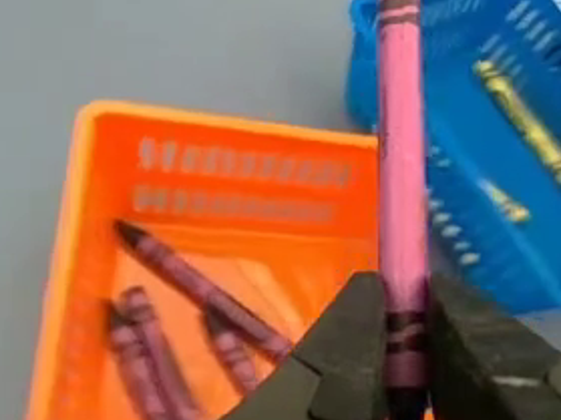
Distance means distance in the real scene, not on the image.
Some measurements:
- Say how far the point at 547,169 is from the point at 181,3.
- Around 198 mm
- Say how far the point at 437,171 is from the point at 228,230.
- Around 87 mm
- Say how far the point at 453,131 is from the point at 342,296.
- Around 245 mm
- Depth estimate for the point at 453,131, please.
- Around 320 mm
- Guess how far the point at 547,169 is from the lens.
- Around 322 mm
- By what amount is the point at 228,230 deeper than the point at 342,296?
- Around 174 mm
